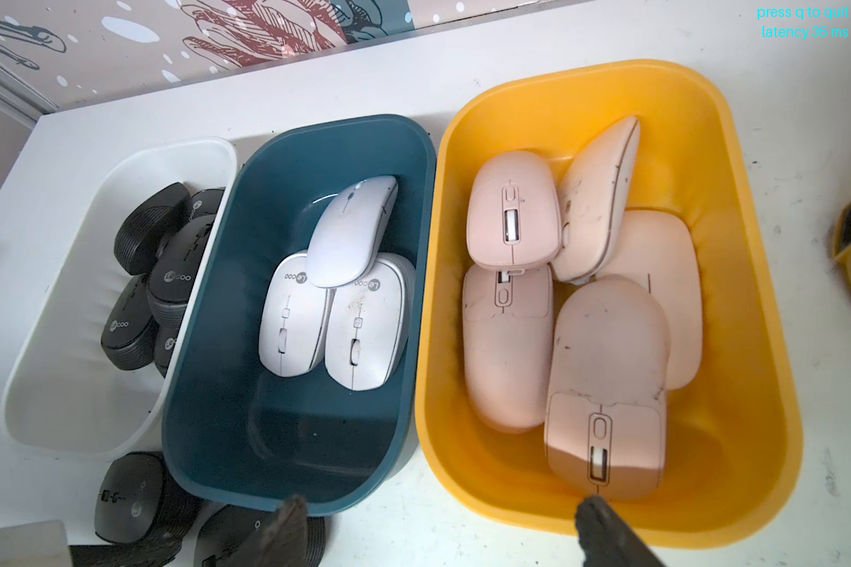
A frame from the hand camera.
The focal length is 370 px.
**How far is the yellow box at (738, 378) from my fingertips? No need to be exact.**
17 cm

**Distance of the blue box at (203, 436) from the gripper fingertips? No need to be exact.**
22 cm

